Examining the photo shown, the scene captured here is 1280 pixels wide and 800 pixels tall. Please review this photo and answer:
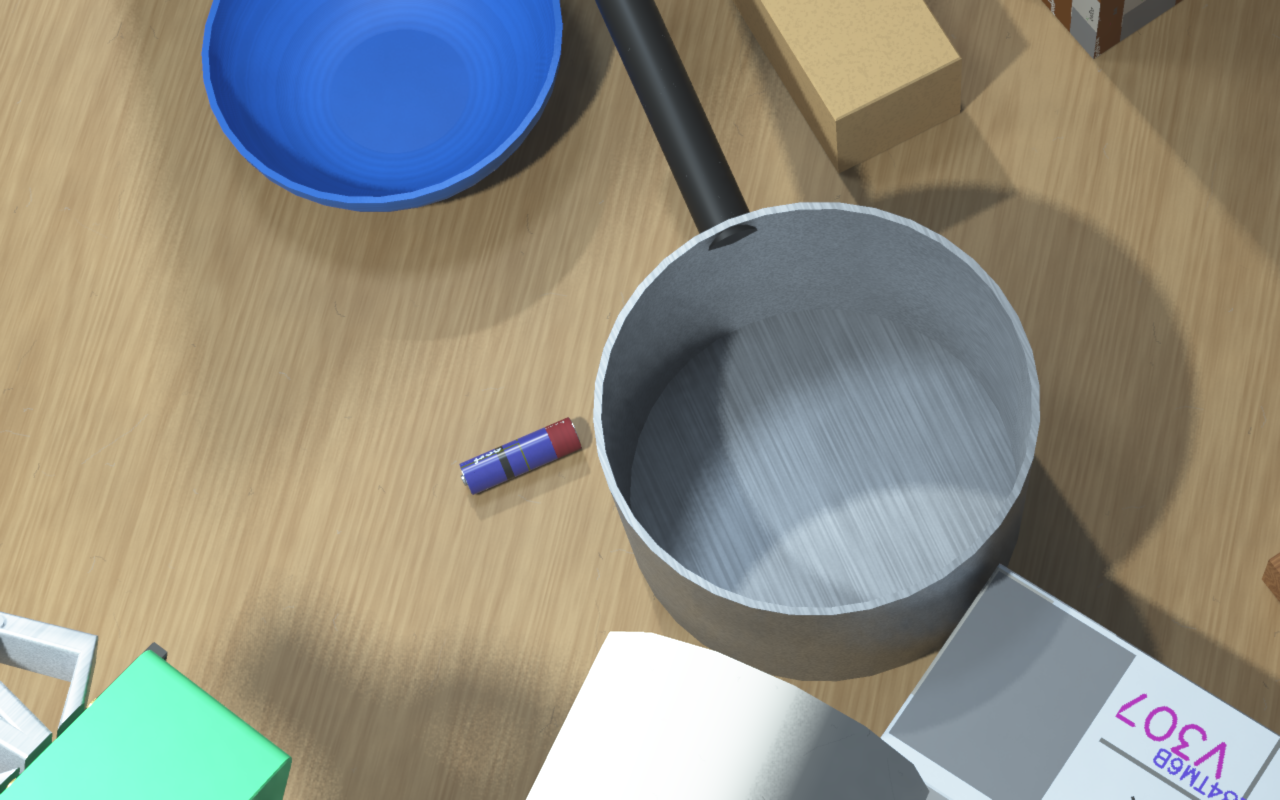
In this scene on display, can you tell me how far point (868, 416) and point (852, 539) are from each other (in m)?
0.054

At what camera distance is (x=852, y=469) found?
112.7 centimetres

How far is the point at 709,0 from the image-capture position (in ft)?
4.009

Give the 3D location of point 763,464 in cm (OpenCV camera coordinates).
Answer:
(5.1, 2.7, 113.2)

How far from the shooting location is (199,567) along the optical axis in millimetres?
1142

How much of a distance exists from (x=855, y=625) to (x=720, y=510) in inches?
4.60

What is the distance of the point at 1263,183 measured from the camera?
1.163m

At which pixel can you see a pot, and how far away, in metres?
[807, 413], 1.138 metres

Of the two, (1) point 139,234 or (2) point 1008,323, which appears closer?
(2) point 1008,323

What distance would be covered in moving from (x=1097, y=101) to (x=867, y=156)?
103 millimetres

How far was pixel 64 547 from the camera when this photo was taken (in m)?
1.151

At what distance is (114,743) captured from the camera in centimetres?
78.4

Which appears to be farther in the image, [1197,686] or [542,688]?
[542,688]

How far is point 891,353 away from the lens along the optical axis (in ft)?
3.757

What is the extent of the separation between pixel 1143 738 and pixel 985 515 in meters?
0.134

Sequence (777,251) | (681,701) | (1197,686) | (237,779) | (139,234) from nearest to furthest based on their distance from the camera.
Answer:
(681,701) < (237,779) < (1197,686) < (777,251) < (139,234)

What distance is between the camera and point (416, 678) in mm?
1115

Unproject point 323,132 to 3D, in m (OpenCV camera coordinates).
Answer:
(-0.140, -0.118, 1.209)

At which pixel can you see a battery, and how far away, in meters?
(520, 456), 1.132 meters
